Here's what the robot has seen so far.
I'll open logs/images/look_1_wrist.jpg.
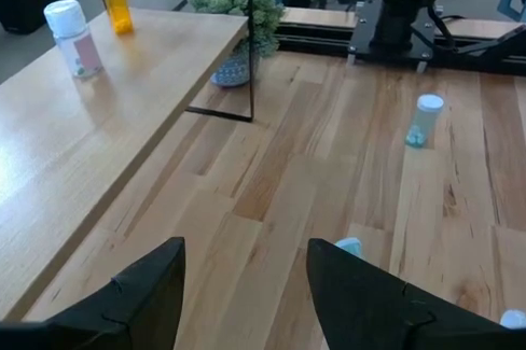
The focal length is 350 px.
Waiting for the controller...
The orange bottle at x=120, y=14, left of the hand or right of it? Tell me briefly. Looks like left.
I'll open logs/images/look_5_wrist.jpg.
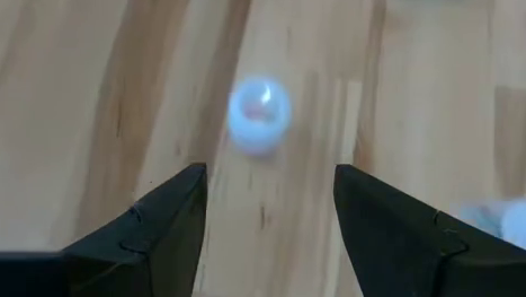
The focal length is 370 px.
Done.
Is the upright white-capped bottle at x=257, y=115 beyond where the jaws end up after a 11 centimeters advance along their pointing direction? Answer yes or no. no
